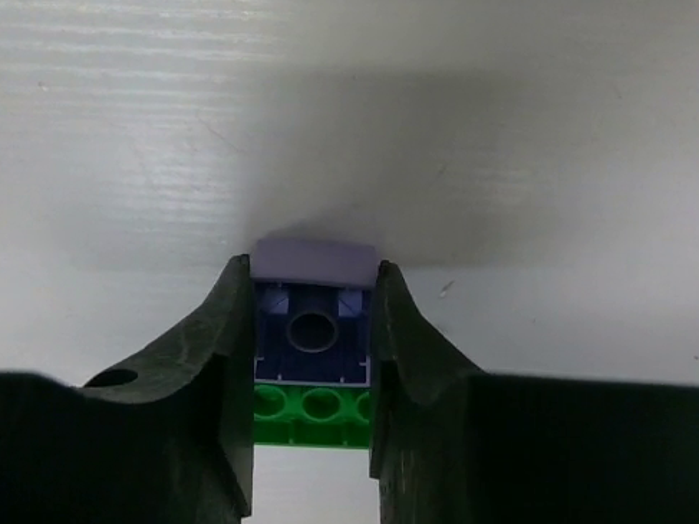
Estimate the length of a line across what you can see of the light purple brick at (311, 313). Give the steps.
Physical span ≈ 3.7 cm
Edges: (308, 384), (316, 242)
Span in the image = √((316 - 308)² + (384 - 242)²) = 142 px
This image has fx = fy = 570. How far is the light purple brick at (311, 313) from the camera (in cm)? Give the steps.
Distance from the camera = focal length × physical span / span in the image = 570 × 3.7 / 142 = 14.9 cm
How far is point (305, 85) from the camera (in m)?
0.135
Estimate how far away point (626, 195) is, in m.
0.149
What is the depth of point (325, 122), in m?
0.139
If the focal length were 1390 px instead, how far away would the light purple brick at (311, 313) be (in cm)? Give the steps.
Distance from the camera = focal length × physical span / span in the image = 1390 × 3.7 / 142 = 36.2 cm
